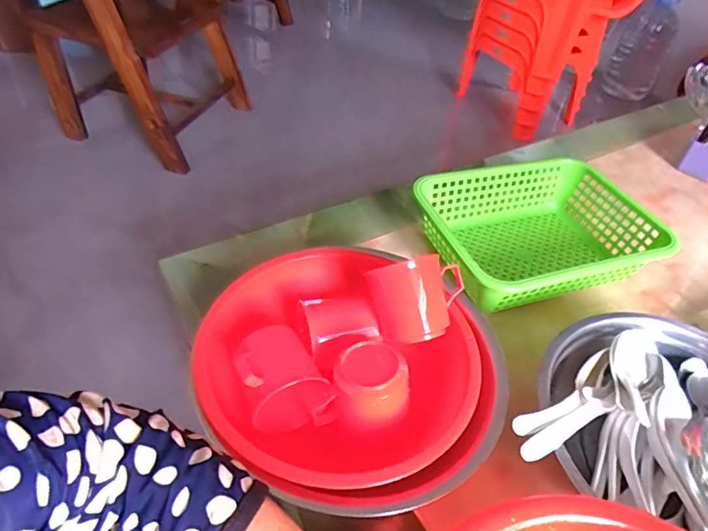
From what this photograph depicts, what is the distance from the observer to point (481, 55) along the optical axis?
6.906ft

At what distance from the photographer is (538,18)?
177.7 cm

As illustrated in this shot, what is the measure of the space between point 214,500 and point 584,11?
1.959 metres

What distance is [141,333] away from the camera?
1643 mm

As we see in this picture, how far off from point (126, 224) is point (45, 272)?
330 mm

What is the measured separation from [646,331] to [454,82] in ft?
6.423

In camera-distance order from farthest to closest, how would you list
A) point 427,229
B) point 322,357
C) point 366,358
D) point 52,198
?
point 52,198 > point 427,229 > point 322,357 > point 366,358

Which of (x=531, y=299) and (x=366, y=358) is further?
(x=531, y=299)

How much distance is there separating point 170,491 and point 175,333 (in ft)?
4.934

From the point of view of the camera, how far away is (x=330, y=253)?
53.6 cm

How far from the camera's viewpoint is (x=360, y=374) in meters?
0.414

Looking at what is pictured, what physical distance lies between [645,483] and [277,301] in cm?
38.3

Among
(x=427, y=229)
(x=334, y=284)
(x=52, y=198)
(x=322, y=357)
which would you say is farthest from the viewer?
(x=52, y=198)

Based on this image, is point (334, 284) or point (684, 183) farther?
point (684, 183)

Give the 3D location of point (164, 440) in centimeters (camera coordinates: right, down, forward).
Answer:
(-10.3, 9.6, 26.5)

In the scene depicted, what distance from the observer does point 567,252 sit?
0.690 meters

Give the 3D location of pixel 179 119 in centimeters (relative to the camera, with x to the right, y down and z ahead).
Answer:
(-64.0, -53.8, 176.6)

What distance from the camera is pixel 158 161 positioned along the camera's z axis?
5.369 ft

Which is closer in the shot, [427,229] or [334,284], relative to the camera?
[334,284]

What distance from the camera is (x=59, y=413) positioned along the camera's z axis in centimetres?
24.8

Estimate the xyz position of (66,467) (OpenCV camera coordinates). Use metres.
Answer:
(-0.134, 0.094, 0.227)

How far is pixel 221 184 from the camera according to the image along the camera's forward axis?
61.54 inches

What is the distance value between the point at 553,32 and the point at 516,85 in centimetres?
50.8
